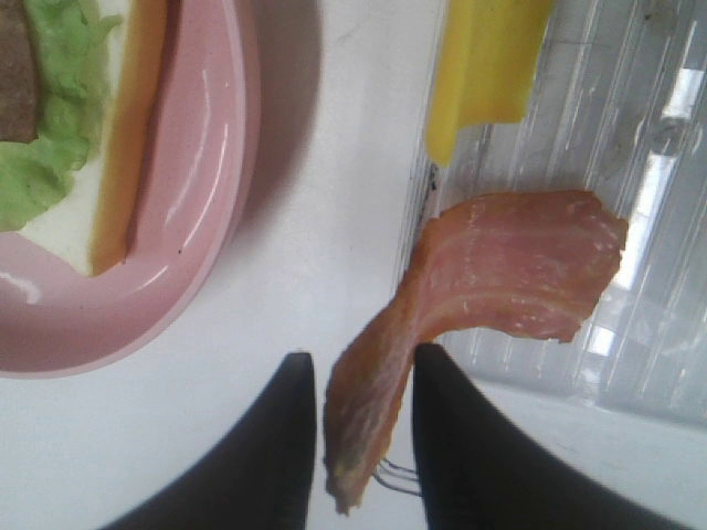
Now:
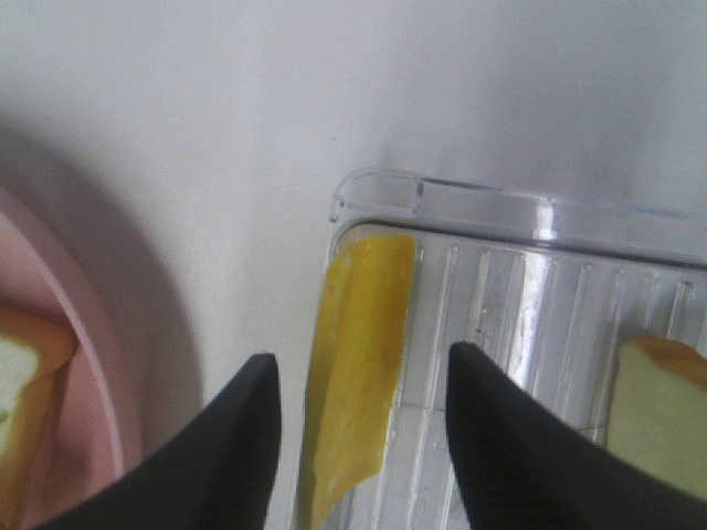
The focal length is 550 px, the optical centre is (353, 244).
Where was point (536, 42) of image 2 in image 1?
out of view
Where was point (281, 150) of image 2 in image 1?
out of view
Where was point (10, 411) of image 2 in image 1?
[122, 16]
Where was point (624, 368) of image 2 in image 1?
out of view
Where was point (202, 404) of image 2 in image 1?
[320, 48]
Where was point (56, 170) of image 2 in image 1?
out of view
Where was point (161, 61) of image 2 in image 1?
out of view
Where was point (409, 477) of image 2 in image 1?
[553, 133]
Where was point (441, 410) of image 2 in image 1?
[604, 46]
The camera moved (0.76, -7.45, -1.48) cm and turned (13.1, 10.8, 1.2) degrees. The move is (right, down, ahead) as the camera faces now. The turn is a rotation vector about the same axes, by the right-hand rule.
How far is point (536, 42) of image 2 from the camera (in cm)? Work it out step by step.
Match in image 1: out of view, so can't triangulate
Depth by eye ≈ 17.4 cm
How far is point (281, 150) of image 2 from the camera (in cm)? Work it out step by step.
Match in image 1: out of view, so can't triangulate
Depth by eye ≈ 17.8 cm
